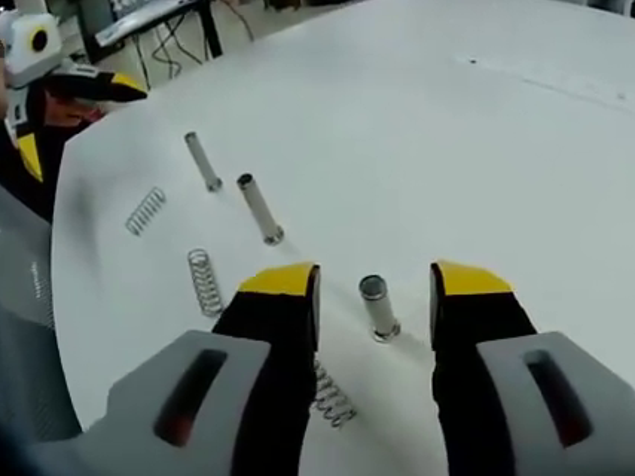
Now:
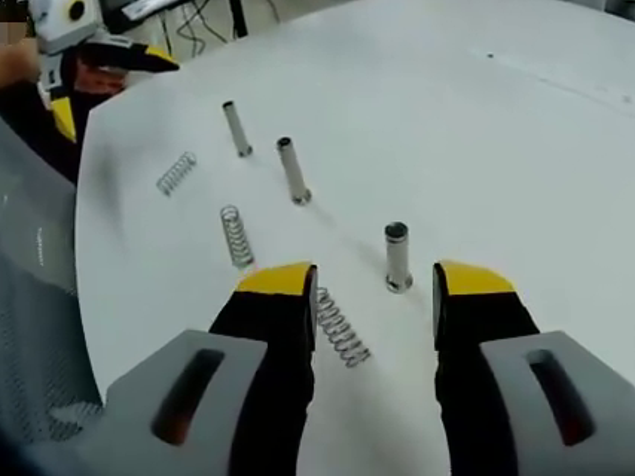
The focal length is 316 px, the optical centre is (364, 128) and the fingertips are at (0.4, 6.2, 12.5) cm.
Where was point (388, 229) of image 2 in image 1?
[364, 285]
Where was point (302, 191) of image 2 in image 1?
[273, 229]
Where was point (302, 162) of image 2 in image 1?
[268, 199]
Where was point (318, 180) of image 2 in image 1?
[291, 215]
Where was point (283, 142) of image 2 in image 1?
[244, 178]
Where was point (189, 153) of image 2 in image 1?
[157, 189]
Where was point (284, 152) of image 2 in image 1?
[247, 190]
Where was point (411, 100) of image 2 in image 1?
[389, 116]
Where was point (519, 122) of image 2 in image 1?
[507, 132]
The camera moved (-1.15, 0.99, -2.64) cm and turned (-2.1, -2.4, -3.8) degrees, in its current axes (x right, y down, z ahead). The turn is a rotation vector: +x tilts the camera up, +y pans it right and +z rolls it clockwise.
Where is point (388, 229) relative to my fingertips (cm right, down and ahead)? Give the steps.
Same point in image 1: (364, 285)
Lens distortion: too large to triangulate
Depth by eye ≈ 14.7 cm
Right of the camera ≈ 1.2 cm
Down from the camera ≈ 4.9 cm
Offset = (right, down, depth) - fingertips = (1.2, 4.9, 14.7) - (0.4, 6.2, 12.5) = (0.8, -1.3, 2.2) cm
If I closed now, would that point be between the fingertips? no
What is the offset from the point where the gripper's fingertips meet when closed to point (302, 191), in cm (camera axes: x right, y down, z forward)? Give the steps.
Same point in image 1: (273, 229)
Lens distortion: too large to triangulate
Depth by eye ≈ 23.6 cm
Right of the camera = (x - centre x) * depth / focal length = (302 - 364) * 23.6 / 316 = -4.6 cm
Down from the camera = (y - centre y) * depth / focal length = (191 - 128) * 23.6 / 316 = 4.7 cm
Offset = (right, down, depth) - fingertips = (-4.6, 4.7, 23.6) - (0.4, 6.2, 12.5) = (-5.0, -1.5, 11.1) cm
If I closed now, would that point be between the fingertips? no
